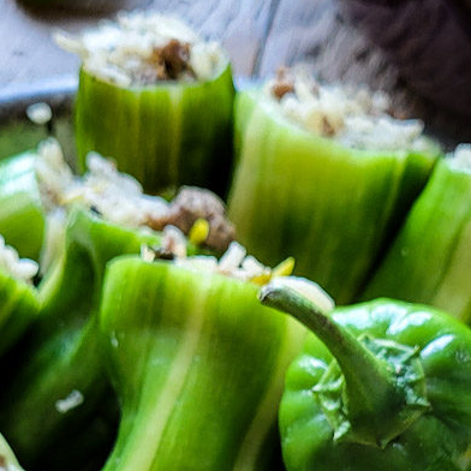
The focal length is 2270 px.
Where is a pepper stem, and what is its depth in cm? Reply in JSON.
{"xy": [357, 369], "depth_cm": 48.7}
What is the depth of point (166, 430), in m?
0.520
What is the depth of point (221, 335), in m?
0.523
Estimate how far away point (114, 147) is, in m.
0.575
